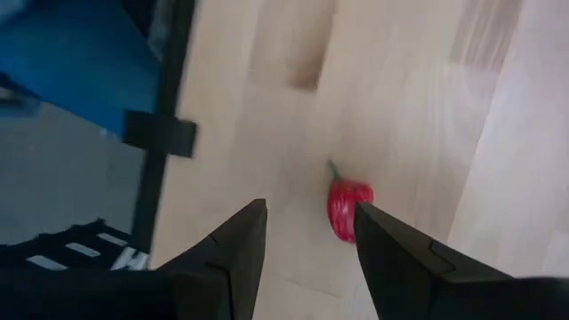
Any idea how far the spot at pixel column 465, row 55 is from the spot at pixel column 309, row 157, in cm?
10.0 centimetres
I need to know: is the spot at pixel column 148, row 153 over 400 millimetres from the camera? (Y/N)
N
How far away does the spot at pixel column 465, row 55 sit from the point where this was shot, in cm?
15.1 centimetres
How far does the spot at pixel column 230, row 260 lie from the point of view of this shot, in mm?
61 millimetres
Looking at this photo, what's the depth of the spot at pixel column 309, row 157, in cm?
17.4 centimetres
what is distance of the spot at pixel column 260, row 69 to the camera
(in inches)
7.0 inches
